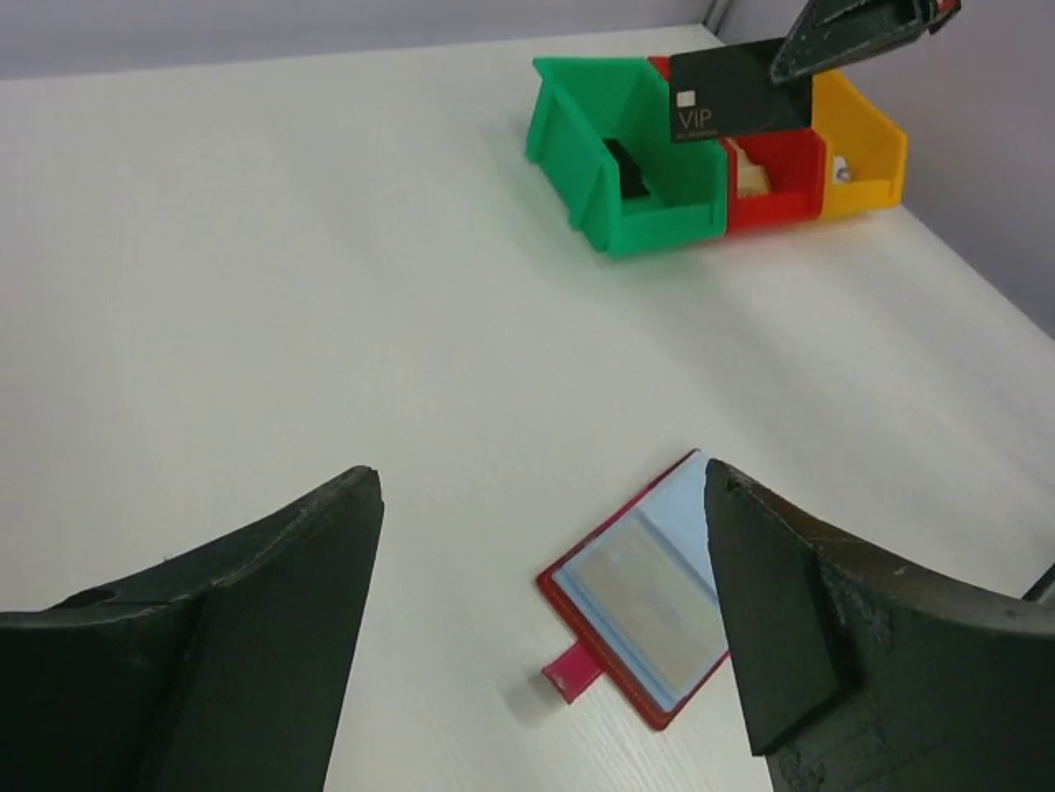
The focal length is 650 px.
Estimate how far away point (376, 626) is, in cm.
33.5
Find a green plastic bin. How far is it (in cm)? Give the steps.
Pixel: (595, 99)
Edges: (528, 156), (724, 156)
Size in the image = 724 - 528 = 196 px
True size ≈ 17.4 cm
Depth = focal length * true size / size in the image = 650 * 17.4 / 196 = 57.7 cm
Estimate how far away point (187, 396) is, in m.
0.38
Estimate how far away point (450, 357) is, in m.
0.45
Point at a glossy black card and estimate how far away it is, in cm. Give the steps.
Pixel: (722, 91)
Edges: (672, 97), (811, 80)
Size in the image = sqrt((811 - 672)^2 + (97 - 80)^2) = 140 px
True size ≈ 8.4 cm
Depth = focal length * true size / size in the image = 650 * 8.4 / 140 = 39.0 cm
